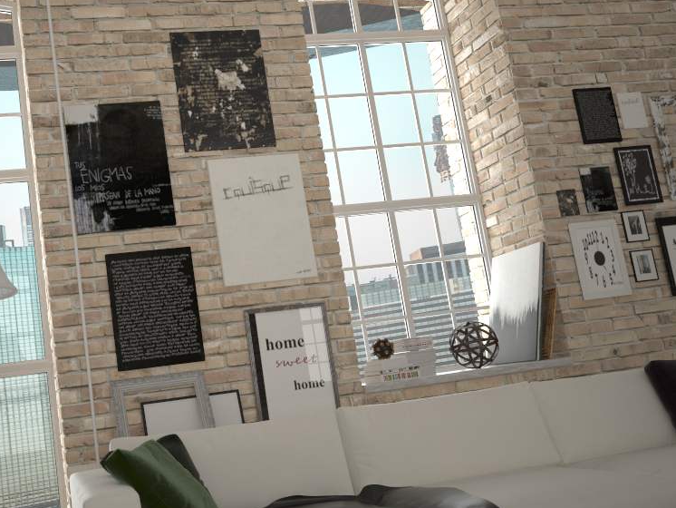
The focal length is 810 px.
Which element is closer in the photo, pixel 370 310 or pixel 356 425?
pixel 356 425

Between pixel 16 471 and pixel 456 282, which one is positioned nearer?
pixel 16 471

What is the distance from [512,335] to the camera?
5708mm

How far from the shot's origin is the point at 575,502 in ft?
9.56

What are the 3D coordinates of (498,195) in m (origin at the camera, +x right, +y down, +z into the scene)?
(1.12, -0.42, 6.04)

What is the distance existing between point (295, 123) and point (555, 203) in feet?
6.01

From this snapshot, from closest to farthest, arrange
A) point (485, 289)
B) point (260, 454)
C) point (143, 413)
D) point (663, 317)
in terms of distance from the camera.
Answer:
point (260, 454)
point (143, 413)
point (663, 317)
point (485, 289)

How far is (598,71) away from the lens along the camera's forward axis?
602 cm

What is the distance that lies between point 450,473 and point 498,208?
289 centimetres

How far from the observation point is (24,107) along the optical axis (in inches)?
204

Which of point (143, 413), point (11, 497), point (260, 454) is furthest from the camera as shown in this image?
point (11, 497)

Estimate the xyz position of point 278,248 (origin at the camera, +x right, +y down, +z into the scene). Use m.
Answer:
(-0.36, -0.04, 4.90)

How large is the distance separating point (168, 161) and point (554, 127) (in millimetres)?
2666

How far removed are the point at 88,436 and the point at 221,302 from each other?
1.09m

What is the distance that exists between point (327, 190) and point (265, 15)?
1.20 metres

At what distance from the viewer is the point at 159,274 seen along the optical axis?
461 centimetres

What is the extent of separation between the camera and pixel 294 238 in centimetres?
495

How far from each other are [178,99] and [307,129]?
843 mm

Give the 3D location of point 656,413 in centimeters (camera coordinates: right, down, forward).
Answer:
(142, 72, 396)

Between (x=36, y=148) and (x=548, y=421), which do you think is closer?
(x=548, y=421)

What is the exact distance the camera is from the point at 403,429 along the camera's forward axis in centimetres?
356

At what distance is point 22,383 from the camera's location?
489 cm

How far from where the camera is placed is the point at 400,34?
6.29 meters
